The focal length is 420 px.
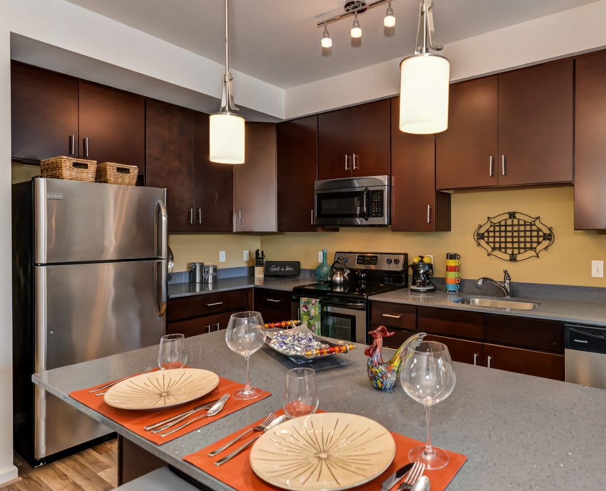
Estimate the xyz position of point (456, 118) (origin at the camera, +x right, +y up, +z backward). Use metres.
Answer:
(1.06, 0.88, -2.92)

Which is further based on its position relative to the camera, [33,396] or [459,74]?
[459,74]

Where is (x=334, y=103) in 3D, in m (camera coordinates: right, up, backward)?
(0.26, 1.18, -3.52)

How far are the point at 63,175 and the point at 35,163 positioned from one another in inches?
16.4

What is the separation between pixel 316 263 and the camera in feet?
13.6

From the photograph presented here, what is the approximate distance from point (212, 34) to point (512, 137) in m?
2.05

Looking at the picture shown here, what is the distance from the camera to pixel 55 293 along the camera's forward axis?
7.82ft

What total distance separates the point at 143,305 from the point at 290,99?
7.23 feet

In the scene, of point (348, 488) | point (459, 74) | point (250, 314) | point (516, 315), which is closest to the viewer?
point (348, 488)

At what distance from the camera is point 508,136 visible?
271 centimetres

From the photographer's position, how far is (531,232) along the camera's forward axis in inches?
116

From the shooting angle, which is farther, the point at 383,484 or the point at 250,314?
the point at 250,314

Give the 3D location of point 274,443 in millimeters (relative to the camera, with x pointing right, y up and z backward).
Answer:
(-59, -408, -871)

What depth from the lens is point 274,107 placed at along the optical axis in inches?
147

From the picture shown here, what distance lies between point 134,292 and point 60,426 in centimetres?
86

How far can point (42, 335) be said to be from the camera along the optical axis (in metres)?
2.35

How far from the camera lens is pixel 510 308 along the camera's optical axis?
261cm

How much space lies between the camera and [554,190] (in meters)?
2.85

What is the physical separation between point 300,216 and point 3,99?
2.25 metres

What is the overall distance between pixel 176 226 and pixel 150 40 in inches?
52.2

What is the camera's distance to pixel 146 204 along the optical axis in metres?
2.80

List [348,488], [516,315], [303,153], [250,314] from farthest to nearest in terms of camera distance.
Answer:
[303,153], [516,315], [250,314], [348,488]

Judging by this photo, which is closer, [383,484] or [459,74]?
[383,484]
